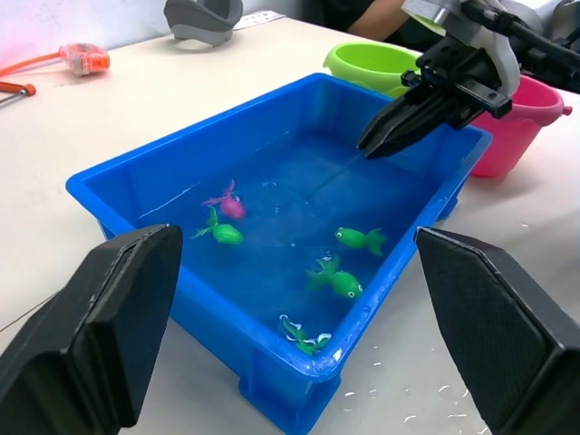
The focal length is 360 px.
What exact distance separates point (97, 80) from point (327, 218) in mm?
466

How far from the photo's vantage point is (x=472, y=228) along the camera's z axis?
1.149ft

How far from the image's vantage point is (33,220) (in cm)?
31.3

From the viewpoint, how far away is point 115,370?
62 mm

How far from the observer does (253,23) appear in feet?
2.731

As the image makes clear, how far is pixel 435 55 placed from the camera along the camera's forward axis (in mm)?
256

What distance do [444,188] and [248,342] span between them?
0.165 m

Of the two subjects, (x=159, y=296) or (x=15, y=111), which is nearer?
(x=159, y=296)

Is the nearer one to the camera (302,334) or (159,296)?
(159,296)

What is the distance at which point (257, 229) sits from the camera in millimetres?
307

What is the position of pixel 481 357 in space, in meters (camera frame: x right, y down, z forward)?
(0.039, 0.028, 0.071)

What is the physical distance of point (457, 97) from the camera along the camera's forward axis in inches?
9.90

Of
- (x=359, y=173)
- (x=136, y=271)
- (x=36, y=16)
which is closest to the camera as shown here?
(x=136, y=271)

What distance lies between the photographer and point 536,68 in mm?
244

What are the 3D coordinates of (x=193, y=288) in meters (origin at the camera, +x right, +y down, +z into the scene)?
(-0.045, 0.035, 0.177)

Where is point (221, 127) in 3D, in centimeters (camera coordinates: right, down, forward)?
(-5.4, -7.5, 30.2)

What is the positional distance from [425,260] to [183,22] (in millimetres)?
692

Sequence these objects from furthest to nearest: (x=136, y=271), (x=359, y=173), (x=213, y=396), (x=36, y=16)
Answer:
(x=36, y=16), (x=359, y=173), (x=213, y=396), (x=136, y=271)

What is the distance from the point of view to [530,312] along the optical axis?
6.0 centimetres

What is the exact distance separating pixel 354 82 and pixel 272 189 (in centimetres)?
16.3

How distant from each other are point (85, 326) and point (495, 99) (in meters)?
0.261

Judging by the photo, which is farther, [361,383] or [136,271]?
[361,383]

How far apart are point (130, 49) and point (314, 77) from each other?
1.515 ft
